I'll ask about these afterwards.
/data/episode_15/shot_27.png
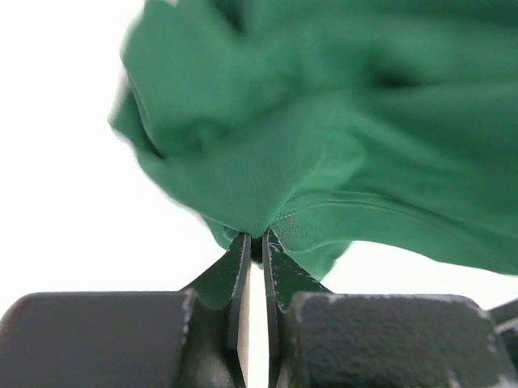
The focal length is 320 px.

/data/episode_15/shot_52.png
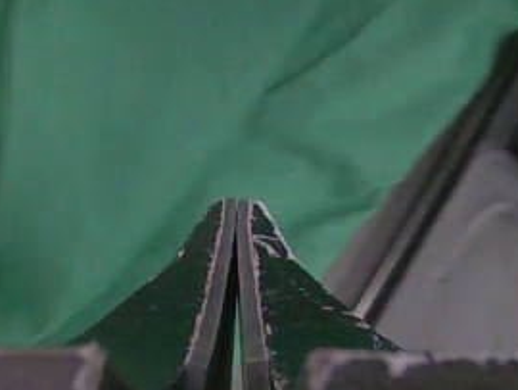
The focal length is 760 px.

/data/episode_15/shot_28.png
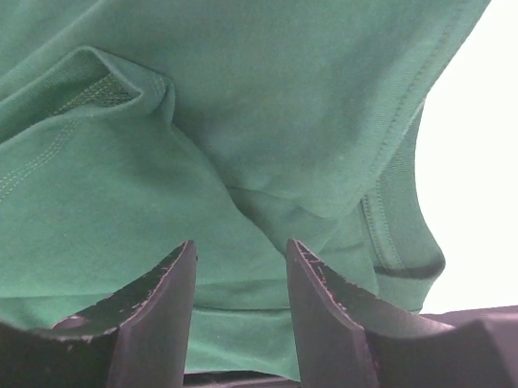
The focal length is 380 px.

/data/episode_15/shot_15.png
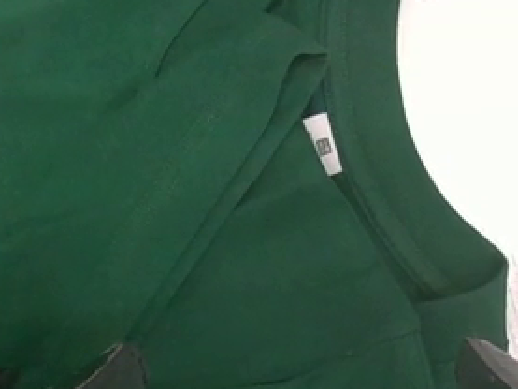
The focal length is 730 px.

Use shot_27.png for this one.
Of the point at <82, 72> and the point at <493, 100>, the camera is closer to the point at <493, 100>.
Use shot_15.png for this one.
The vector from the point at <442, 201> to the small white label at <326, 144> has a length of 2.0 inches.
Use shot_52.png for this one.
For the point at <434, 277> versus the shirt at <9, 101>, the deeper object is the point at <434, 277>.
